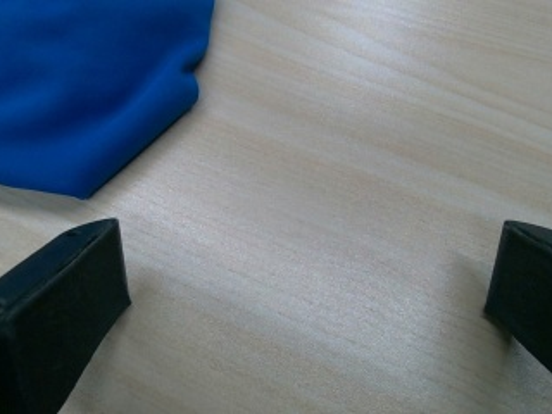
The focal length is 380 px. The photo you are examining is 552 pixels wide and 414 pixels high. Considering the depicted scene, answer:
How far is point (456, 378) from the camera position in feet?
0.295

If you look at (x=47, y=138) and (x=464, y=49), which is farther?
(x=464, y=49)

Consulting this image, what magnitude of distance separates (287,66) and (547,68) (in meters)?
0.092

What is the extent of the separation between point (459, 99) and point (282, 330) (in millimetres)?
96

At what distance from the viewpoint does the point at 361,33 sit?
0.457 feet

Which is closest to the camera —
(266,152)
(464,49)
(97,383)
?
(97,383)

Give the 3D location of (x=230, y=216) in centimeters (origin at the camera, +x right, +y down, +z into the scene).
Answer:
(-1.3, 0.3, 10.7)

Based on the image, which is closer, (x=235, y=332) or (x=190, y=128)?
(x=235, y=332)

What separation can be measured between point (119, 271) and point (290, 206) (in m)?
0.049

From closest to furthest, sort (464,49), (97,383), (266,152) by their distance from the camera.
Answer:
1. (97,383)
2. (266,152)
3. (464,49)

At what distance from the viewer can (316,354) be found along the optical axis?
92 millimetres

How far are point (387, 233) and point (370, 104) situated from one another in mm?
46

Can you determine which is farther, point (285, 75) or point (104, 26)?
point (285, 75)

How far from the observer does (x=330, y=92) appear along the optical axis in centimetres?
12.7

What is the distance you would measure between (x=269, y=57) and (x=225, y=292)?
8.4 centimetres

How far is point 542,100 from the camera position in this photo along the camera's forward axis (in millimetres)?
127

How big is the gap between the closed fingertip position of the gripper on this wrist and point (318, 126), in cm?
3.4

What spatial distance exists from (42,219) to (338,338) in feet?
0.289

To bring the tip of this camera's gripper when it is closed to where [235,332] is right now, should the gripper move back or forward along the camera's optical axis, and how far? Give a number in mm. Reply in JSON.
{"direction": "back", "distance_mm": 19}

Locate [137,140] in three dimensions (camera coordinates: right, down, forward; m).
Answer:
(-0.041, -0.019, 0.109)

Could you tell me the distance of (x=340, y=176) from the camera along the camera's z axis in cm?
11.3

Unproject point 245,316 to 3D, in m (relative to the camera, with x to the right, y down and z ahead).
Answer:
(-0.008, 0.028, 0.095)

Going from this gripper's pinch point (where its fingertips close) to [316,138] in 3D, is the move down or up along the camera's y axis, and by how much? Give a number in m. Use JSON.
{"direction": "up", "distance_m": 0.028}

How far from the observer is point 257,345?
3.63 inches

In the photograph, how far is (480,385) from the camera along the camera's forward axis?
0.089 m

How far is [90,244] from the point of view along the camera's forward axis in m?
0.070

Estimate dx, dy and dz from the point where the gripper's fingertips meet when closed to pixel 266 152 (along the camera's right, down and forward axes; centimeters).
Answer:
(-1.0, -2.3, 0.4)
